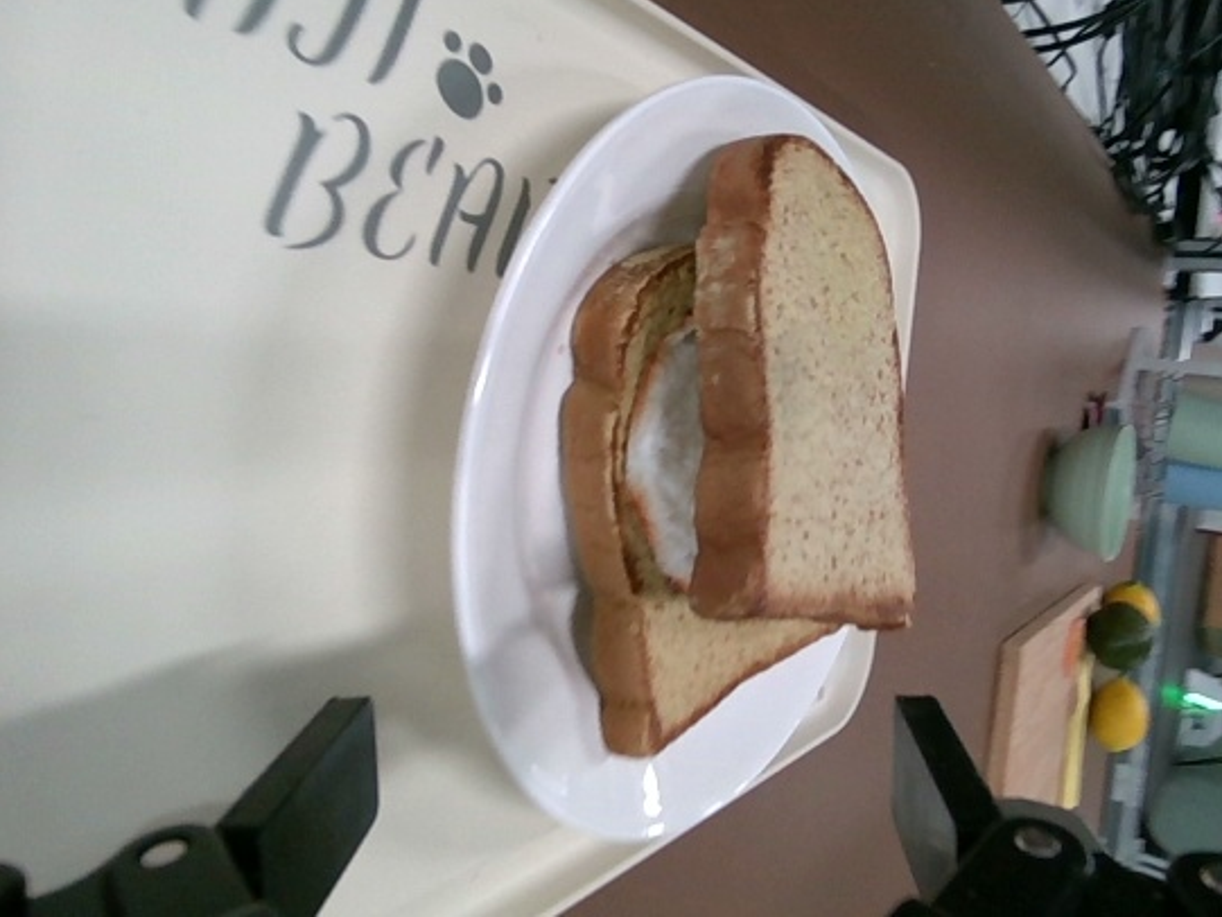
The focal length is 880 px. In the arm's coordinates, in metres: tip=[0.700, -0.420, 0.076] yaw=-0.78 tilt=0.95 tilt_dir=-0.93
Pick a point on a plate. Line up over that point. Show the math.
Plate: at (516, 601)
Going straight down, the gripper lands at: (475, 648)
Offset right in the image ≈ 0.021 m
Offset up in the image ≈ 0.000 m
Image right, in the arm's axes = (cos(yaw), sin(yaw)) = (cos(-0.78), sin(-0.78)) = (0.711, -0.703)
Image up, in the arm's axes = (-sin(yaw), cos(yaw)) = (0.703, 0.711)
Move = offset right × image right + offset up × image up = 0.021 × (0.711, -0.703) + 0.000 × (0.703, 0.711) = (0.015, -0.015) m
New position = tip + move = (0.700, -0.420) + (0.015, -0.015) = (0.715, -0.435) m
Length of the move = √(0.015² + (-0.015)²) = 0.021 m
Lined up to begin with (within 0.02 m)? 0.021 ≥ 0.02, so no
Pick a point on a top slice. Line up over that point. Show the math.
Top slice: at (821, 398)
Going straight down, the gripper lands at: (475, 648)
Offset right in the image ≈ 0.105 m
Offset up in the image ≈ 0.039 m
Image right, in the arm's axes = (cos(yaw), sin(yaw)) = (cos(-0.78), sin(-0.78)) = (0.711, -0.703)
Image up, in the arm's axes = (-sin(yaw), cos(yaw)) = (0.703, 0.711)
Move = offset right × image right + offset up × image up = 0.105 × (0.711, -0.703) + 0.039 × (0.703, 0.711) = (0.102, -0.046) m
New position = tip + move = (0.700, -0.420) + (0.102, -0.046) = (0.802, -0.466) m
Length of the move = √(0.102² + (-0.046)²) = 0.112 m
Lined up to begin with (within 0.02 m)? 0.112 ≥ 0.02, so no
